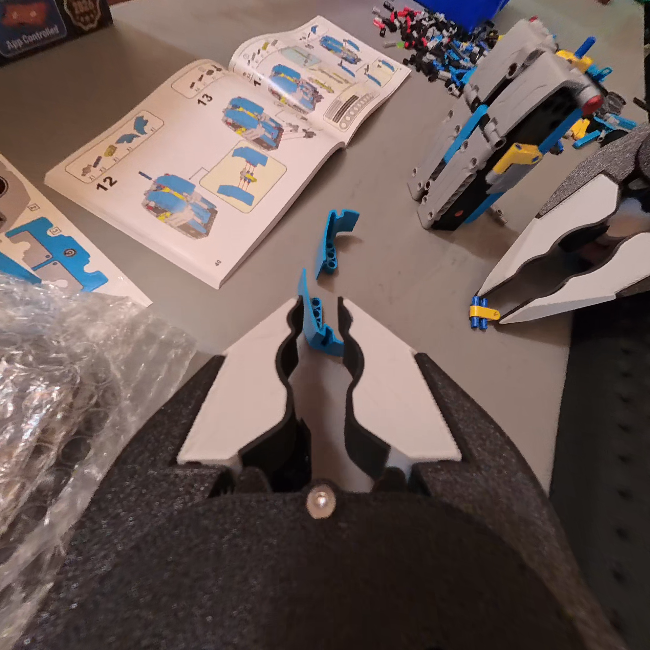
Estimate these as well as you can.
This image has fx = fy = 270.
The desk near (x=450, y=337) — depth? Round it.
20 cm
distance from camera to pixel (x=464, y=459)? Round it.
6 cm
Compared with pixel (x=444, y=410), is pixel (x=452, y=26) farther from the camera?
yes
How far is pixel (x=548, y=371) from where the picture was taken? Round it.
21 cm
Relative to the camera, is pixel (x=7, y=649) nearer than pixel (x=284, y=243)?
yes
Estimate how far from the lens pixel (x=186, y=362) is. Round it.
14 cm
Estimate the distance that separates the desk near (x=450, y=337) and pixel (x=186, y=362). Round it.
17 cm
In three-dimensional space, how far apart are pixel (x=464, y=459) and pixel (x=548, y=371)? Round it.
20 cm
